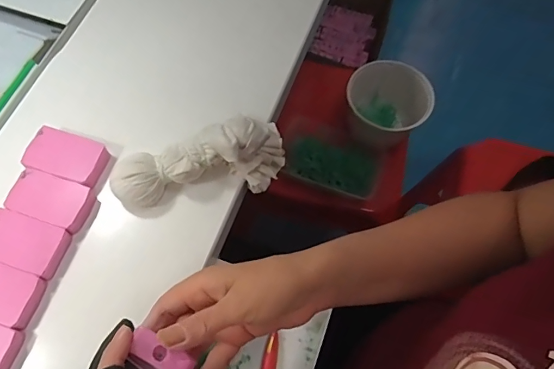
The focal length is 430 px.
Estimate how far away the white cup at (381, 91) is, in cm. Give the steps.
Edges: (346, 99), (435, 99)
Physical size ≈ 14.6 cm
Size in the image = 435 - 346 = 89 px
Depth = focal length × physical size / size in the image = 430 × 14.6 / 89 = 70.5 cm
